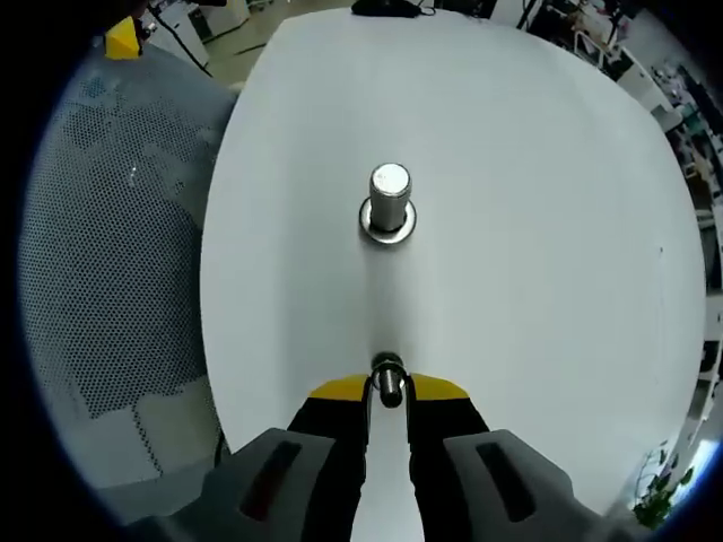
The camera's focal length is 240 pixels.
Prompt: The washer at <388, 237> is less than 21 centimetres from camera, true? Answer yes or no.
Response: yes

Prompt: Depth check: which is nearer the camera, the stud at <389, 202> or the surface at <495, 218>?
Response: stud at <389, 202>

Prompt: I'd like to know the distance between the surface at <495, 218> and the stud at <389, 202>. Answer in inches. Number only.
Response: 4.1

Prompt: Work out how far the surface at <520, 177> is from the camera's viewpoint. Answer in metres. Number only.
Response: 0.170

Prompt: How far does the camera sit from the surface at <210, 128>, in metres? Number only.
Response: 0.181

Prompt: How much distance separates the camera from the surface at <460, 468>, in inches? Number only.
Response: 1.6

